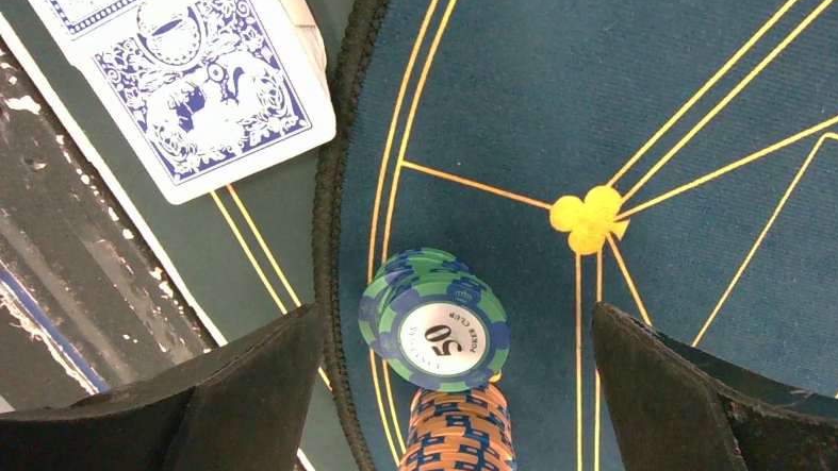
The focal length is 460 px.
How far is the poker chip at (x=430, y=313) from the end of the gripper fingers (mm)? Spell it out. Sixteen millimetres
